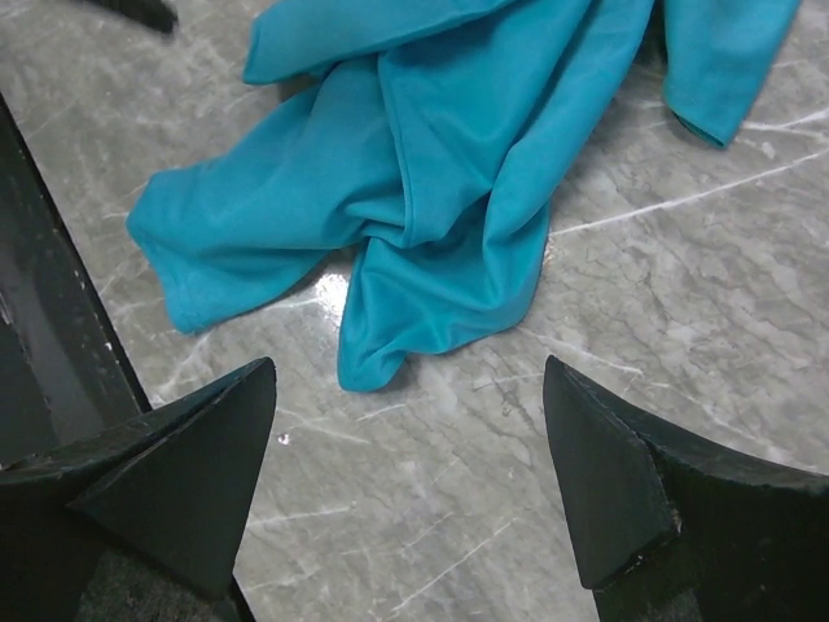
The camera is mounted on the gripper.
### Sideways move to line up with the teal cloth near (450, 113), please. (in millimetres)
Right: 18 millimetres

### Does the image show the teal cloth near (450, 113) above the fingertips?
Yes

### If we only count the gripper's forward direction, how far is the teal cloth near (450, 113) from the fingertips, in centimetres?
Roughly 18.2 centimetres

